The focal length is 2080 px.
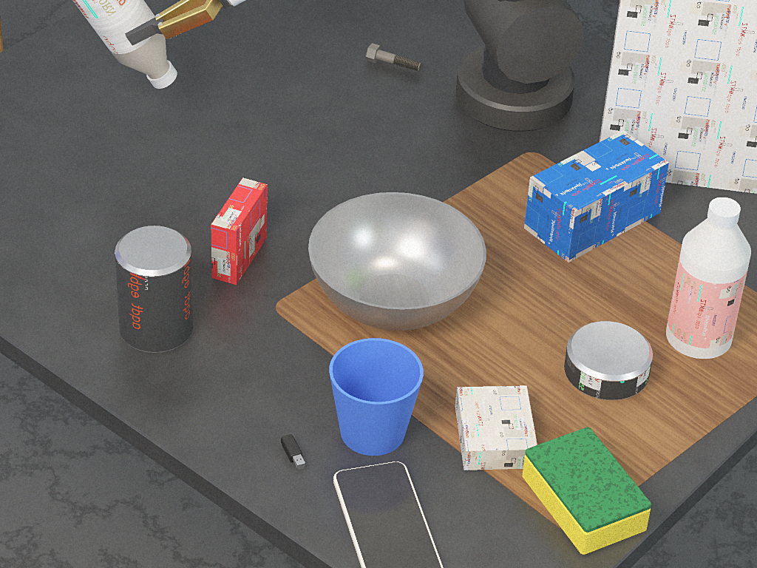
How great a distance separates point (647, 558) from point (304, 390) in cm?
85.2

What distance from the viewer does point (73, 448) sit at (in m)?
2.830

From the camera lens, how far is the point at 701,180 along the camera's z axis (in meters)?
2.295

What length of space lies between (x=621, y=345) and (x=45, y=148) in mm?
691

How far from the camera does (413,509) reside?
1917mm

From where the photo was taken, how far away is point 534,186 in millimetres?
2187

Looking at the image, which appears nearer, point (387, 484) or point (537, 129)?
point (387, 484)

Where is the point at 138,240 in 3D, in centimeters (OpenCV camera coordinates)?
(-23.4, -4.2, 202.6)

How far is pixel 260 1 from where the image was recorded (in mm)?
2533

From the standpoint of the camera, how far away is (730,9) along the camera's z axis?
2.143 metres

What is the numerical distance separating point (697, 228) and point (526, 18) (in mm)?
364

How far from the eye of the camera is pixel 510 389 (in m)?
2.010

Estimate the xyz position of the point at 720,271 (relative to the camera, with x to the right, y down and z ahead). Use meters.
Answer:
(0.332, -0.013, 2.015)

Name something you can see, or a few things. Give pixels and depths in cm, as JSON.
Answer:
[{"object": "bolt", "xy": [391, 58], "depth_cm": 243.4}, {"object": "can", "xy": [608, 360], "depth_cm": 203.6}]

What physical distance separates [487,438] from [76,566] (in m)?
0.896

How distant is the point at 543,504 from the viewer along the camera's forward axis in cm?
193.5

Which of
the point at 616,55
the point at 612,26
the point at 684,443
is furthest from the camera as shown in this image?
the point at 612,26

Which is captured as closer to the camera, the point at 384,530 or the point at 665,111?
the point at 384,530
